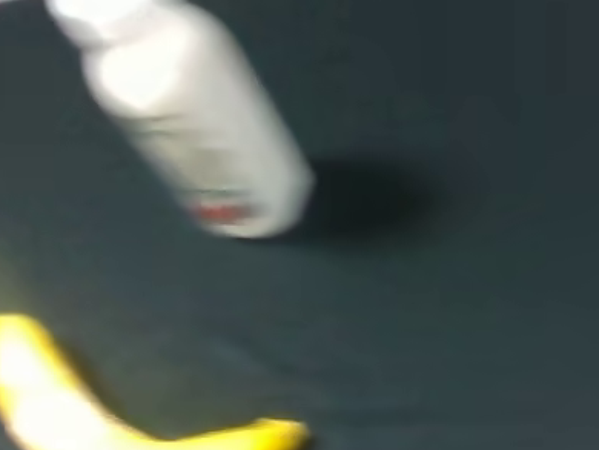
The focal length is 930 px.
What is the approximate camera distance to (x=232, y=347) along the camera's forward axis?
0.470m

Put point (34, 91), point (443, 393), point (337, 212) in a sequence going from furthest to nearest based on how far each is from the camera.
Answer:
point (34, 91) → point (337, 212) → point (443, 393)

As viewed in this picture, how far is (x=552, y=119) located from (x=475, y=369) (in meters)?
0.148

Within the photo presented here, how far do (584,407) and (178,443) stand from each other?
179mm

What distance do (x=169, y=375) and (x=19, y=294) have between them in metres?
0.122

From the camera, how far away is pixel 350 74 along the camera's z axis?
0.557 metres

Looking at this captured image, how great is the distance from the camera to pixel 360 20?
0.582m

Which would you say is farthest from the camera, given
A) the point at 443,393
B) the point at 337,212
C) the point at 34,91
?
the point at 34,91

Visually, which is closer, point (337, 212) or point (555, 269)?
point (555, 269)

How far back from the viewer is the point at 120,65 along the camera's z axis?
0.424 m

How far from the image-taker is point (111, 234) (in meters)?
0.546

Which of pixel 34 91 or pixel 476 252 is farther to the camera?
pixel 34 91

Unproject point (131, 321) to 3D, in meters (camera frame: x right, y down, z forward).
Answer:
(-0.089, 0.052, 0.502)

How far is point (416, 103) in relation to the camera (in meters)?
0.525

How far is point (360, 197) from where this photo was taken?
0.500 metres

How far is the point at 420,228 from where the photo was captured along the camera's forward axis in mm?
473

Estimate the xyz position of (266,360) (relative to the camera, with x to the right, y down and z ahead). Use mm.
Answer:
(-16, 66, 459)

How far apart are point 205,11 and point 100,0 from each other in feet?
0.765

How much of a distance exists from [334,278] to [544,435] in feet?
0.449

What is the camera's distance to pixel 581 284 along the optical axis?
42.1cm

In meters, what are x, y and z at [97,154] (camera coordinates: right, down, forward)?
(-0.125, -0.043, 0.592)

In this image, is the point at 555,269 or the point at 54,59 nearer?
the point at 555,269

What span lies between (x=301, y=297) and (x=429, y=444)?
0.354 feet
